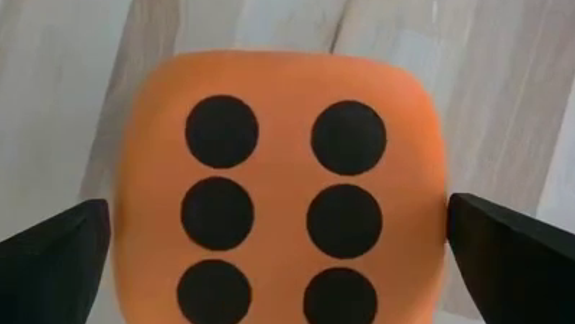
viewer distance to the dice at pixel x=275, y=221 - 109 millimetres
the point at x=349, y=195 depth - 109 millimetres
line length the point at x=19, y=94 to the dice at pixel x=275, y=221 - 137 millimetres
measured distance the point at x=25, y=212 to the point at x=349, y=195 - 145 millimetres
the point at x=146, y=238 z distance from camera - 107 millimetres
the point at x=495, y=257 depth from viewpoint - 95 millimetres
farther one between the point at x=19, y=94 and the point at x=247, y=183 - the point at x=19, y=94
